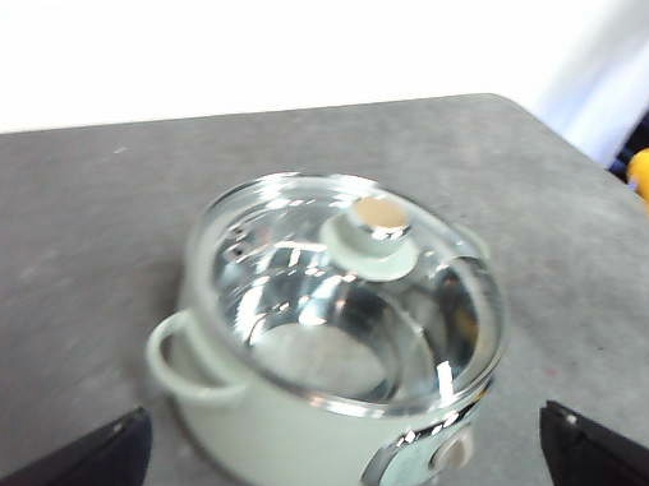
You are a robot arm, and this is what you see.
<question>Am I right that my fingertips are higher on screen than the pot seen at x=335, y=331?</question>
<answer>no</answer>
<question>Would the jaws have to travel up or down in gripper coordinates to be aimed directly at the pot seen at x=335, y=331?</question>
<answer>down</answer>
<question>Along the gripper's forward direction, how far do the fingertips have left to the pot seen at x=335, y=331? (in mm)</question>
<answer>399</answer>
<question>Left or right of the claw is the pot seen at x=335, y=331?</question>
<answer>left</answer>
